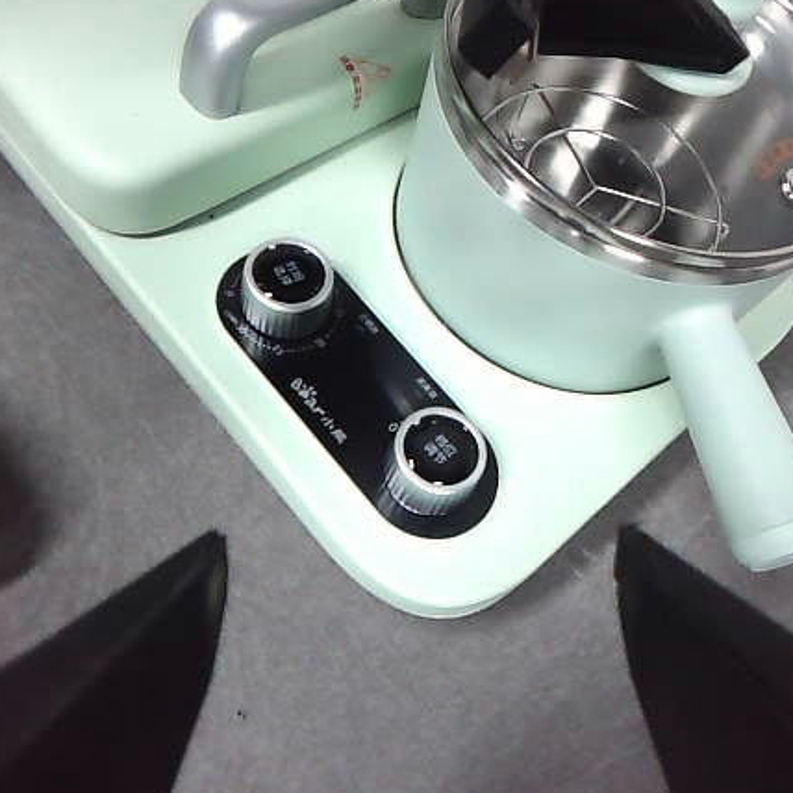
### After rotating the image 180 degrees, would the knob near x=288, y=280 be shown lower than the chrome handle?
No

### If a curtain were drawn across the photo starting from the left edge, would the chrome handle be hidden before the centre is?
Yes

